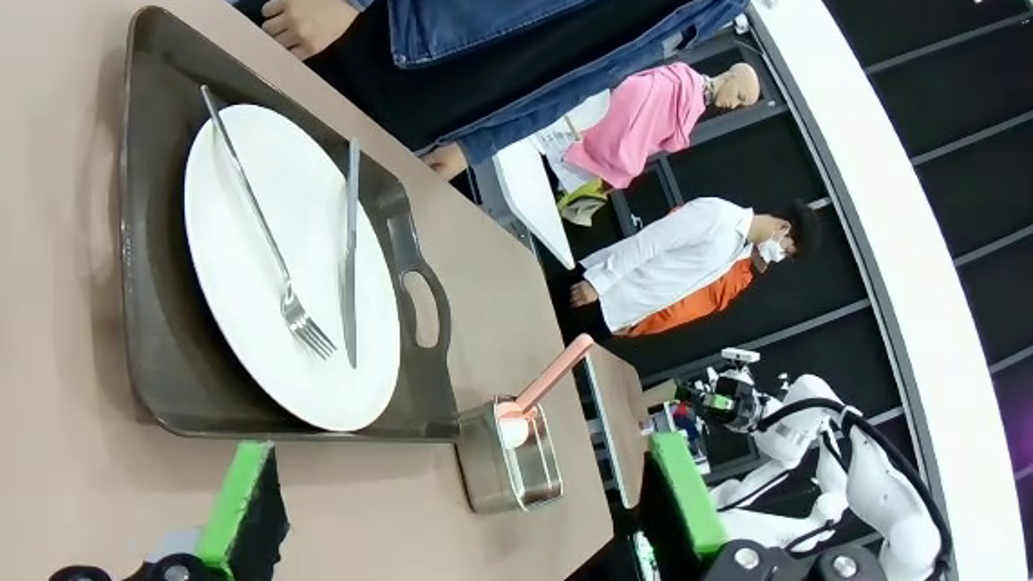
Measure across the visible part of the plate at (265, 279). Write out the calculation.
True size ≈ 24.8 cm
Edge pixels: (227, 108), (355, 429)
Size in the image = √((355 - 227)² + (429 - 108)²) = 346 px
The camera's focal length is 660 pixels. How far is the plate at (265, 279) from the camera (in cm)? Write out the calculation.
Distance = focal length × true size / size in the image = 660 × 24.8 / 346 = 47.3 cm
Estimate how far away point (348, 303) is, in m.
0.527
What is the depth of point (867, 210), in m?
3.665
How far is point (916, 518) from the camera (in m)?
0.768
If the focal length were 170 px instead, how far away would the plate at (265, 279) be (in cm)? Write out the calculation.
Distance = focal length × true size / size in the image = 170 × 24.8 / 346 = 12.2 cm
